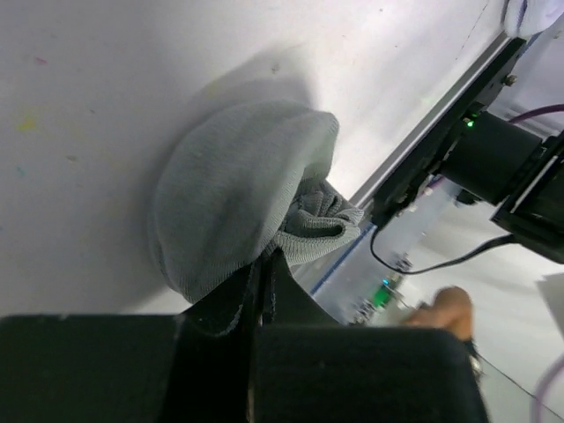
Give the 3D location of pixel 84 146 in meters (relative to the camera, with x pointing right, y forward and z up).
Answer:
(-0.042, 0.074, 0.014)

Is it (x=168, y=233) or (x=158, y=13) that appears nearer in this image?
(x=158, y=13)

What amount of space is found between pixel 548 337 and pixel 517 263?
0.327 meters

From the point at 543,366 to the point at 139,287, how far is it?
5.280 feet

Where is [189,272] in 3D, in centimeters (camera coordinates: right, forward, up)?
(-2.8, 10.6, -1.8)

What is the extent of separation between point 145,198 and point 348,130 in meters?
0.106

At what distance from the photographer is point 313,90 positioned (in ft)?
0.407

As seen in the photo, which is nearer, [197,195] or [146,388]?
[146,388]

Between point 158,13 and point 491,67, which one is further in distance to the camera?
point 491,67

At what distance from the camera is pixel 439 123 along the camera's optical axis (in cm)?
27.2

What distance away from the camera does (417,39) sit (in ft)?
0.530

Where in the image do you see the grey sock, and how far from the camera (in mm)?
(233, 198), 95 mm

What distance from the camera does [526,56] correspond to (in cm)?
38.1

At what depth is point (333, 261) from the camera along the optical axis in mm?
290

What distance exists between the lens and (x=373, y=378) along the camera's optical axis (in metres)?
0.030

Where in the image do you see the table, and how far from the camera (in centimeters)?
(107, 88), 7.0 centimeters

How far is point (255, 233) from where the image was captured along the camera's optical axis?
4.02 inches

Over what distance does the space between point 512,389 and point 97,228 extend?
171.1 cm

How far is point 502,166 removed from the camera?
264 mm
